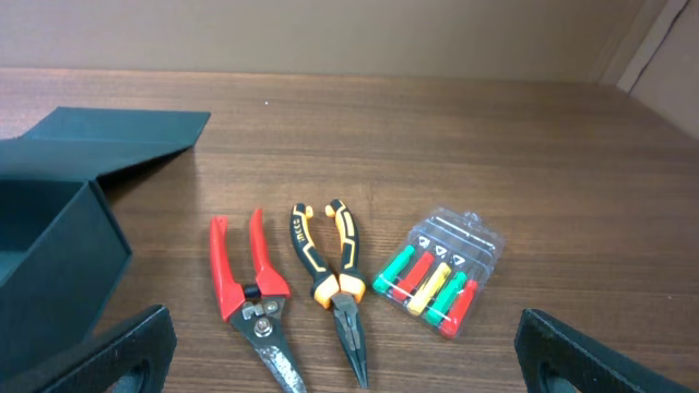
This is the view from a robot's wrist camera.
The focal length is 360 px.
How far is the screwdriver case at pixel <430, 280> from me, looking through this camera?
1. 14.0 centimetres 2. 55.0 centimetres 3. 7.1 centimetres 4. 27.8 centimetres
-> 4. 27.8 centimetres
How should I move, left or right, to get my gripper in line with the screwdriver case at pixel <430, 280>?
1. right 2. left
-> 1. right
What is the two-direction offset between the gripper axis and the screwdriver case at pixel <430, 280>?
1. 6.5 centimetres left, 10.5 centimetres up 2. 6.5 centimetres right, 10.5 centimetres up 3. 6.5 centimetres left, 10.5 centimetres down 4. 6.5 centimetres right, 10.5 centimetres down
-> 4. 6.5 centimetres right, 10.5 centimetres down
